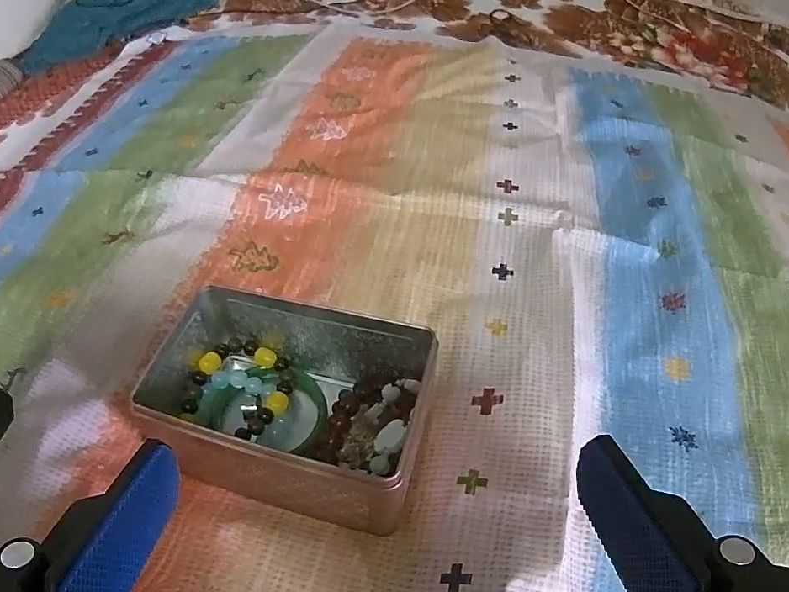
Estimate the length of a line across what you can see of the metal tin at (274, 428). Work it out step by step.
Actual span ≈ 10.9 cm
Endpoints: (255, 498), (308, 305)
Span in the image = √((308 − 255)² + (498 − 305)²) = 200 px
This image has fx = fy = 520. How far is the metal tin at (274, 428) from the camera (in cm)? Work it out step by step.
Depth = focal length × actual span / span in the image = 520 × 10.9 / 200 = 28.3 cm
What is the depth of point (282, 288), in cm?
37.8
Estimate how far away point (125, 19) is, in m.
0.76
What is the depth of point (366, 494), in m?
0.22
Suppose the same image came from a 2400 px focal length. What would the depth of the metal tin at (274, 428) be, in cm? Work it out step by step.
Depth = focal length × actual span / span in the image = 2400 × 10.9 / 200 = 130.8 cm
